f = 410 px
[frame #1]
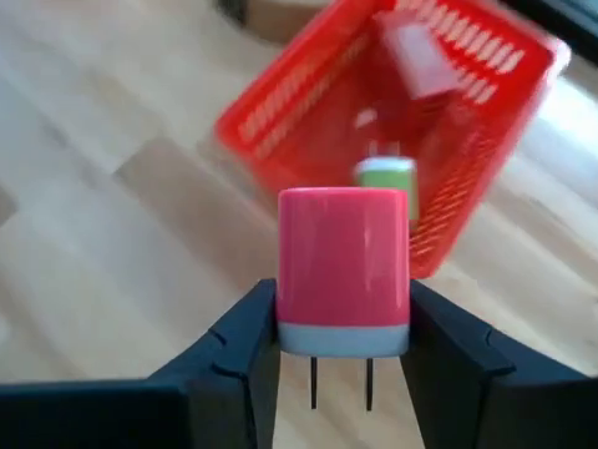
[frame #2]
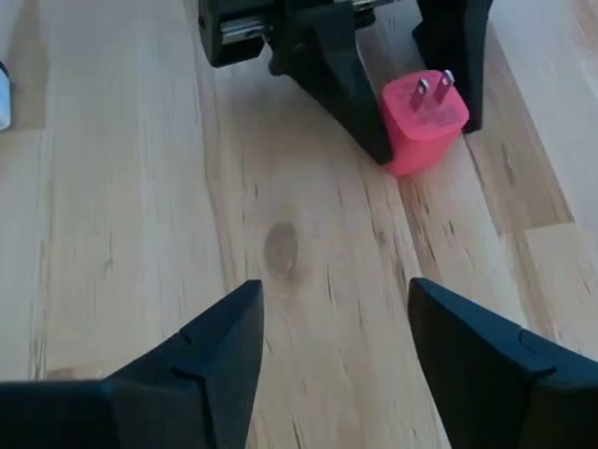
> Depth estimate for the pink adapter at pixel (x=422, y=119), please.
7.2 inches.
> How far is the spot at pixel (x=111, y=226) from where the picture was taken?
7.9 inches.
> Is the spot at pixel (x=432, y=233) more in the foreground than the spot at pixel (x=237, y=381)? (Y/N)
N.
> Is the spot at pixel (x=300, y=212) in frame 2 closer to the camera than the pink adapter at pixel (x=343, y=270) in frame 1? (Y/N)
N.
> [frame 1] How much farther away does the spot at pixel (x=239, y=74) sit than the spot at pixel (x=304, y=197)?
6.9 inches.
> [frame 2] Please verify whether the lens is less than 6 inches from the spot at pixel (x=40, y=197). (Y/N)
N.
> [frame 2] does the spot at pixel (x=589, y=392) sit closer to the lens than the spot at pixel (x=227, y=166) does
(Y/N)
Y.
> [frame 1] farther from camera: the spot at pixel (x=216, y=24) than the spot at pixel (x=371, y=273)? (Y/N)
Y.
